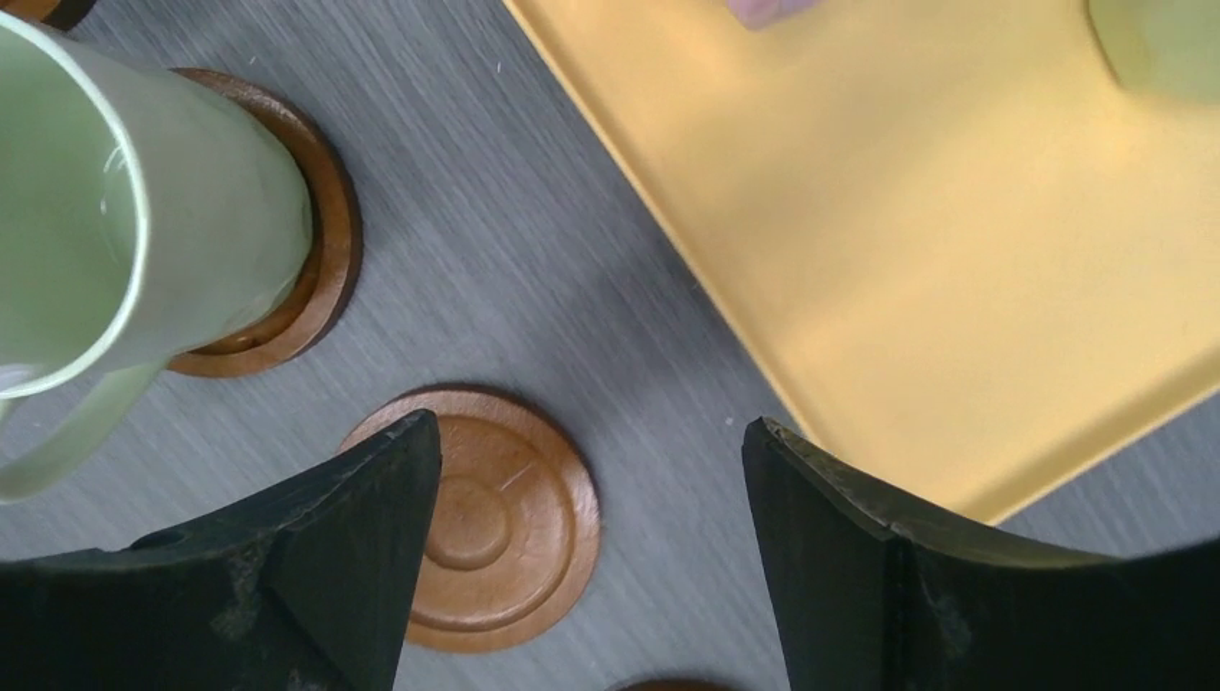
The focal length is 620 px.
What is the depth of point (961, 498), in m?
0.240
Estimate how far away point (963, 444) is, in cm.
23.7
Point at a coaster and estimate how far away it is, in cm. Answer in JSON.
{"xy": [514, 536], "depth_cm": 24.3}
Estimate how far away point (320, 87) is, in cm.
22.1
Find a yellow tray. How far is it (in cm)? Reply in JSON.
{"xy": [934, 208], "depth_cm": 22.1}
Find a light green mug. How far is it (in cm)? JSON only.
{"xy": [158, 231], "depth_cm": 13.8}
